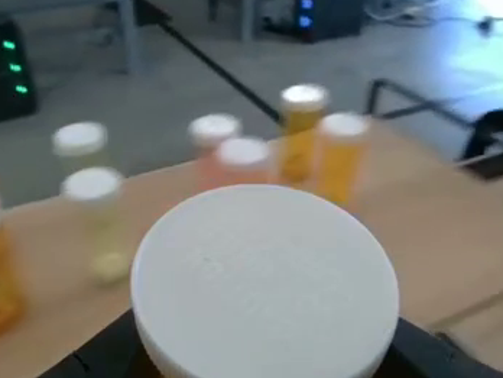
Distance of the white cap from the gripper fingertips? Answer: 1.5 inches
